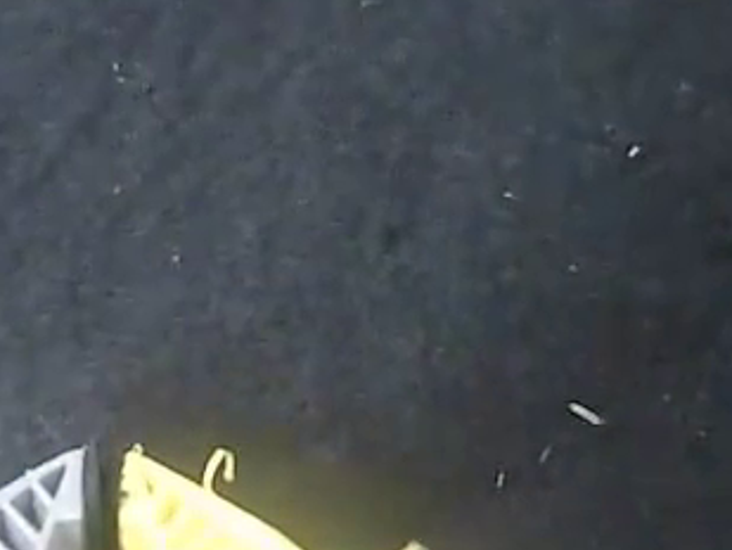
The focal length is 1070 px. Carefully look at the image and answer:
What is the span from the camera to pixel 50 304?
0.136m

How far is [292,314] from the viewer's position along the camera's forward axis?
0.139m

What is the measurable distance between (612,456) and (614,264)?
2.4cm

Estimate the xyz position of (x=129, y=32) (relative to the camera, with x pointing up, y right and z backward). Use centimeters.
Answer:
(3.2, -3.1, -14.2)

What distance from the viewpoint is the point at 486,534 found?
136 mm

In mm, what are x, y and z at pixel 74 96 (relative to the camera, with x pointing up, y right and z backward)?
(24, -38, -140)

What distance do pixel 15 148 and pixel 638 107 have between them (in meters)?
0.080

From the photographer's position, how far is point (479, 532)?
0.136m

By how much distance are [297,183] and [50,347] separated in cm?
3.9

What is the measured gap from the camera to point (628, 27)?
14.7cm

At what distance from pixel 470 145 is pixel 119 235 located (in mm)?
47

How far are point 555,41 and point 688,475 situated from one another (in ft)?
0.187

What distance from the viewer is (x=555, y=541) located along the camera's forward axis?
5.37 inches

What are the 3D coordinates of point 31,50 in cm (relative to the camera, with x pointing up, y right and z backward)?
(3.0, -4.4, -14.1)

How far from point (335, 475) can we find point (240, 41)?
0.190 feet

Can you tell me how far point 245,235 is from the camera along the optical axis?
140 mm

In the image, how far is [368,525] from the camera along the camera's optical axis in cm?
13.5

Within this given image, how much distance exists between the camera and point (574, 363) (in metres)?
0.140
